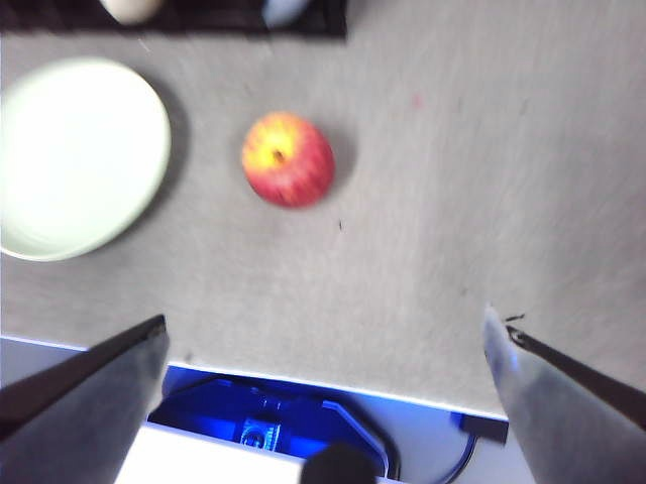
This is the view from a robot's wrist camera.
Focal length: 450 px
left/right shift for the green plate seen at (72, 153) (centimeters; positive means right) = -25
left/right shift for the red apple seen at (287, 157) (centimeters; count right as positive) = -3
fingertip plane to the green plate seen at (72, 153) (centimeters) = 32
